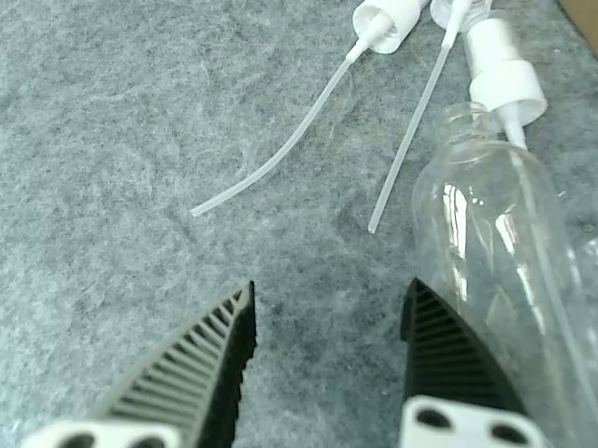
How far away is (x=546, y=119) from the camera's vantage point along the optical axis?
0.519 ft

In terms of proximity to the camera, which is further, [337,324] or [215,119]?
[215,119]

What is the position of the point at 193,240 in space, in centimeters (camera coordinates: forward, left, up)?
(16.6, 4.1, -0.6)

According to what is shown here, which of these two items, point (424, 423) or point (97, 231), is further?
point (97, 231)

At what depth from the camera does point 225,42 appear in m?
0.193

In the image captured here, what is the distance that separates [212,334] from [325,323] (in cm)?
4.8

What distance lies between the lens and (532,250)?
0.439ft

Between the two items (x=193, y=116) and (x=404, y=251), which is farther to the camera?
(x=193, y=116)

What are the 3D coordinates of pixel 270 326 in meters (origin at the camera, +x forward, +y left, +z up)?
(0.151, 0.010, -0.036)

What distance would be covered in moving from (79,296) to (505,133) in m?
0.174

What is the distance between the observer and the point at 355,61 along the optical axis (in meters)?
0.179

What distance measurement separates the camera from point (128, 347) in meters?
0.157

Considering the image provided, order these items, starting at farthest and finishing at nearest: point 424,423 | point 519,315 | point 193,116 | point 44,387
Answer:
point 193,116 → point 44,387 → point 519,315 → point 424,423

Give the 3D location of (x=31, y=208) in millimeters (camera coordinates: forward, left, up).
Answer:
(183, 115, 7)

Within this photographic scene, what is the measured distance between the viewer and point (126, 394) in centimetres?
9.5

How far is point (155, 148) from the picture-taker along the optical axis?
18.2 cm

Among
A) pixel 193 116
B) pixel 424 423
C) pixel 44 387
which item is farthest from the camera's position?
pixel 193 116

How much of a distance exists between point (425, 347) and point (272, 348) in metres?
0.059

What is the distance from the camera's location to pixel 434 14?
177mm

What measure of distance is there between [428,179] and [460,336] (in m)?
0.063

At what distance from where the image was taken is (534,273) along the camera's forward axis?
0.436ft

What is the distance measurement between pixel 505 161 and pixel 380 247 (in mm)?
50
